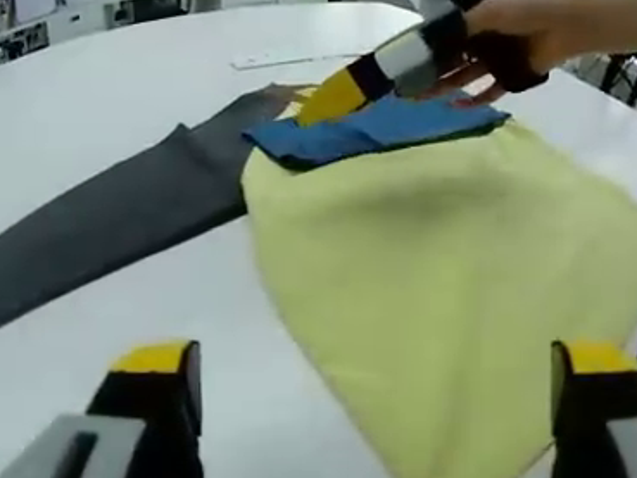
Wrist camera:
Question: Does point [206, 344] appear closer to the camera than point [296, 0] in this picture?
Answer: yes

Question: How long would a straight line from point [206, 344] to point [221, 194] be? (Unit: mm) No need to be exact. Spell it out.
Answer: one hundred twenty-nine millimetres

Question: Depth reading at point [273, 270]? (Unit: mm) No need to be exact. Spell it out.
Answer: two hundred twenty-nine millimetres

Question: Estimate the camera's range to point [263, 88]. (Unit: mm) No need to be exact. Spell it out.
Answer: four hundred twenty-six millimetres

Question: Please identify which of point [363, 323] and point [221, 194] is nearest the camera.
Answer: point [363, 323]

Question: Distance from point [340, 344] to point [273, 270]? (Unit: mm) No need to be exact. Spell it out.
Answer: sixty-five millimetres

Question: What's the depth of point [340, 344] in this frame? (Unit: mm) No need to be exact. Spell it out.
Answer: one hundred ninety-three millimetres

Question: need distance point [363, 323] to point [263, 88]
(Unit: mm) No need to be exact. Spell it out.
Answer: three hundred thirty-seven millimetres

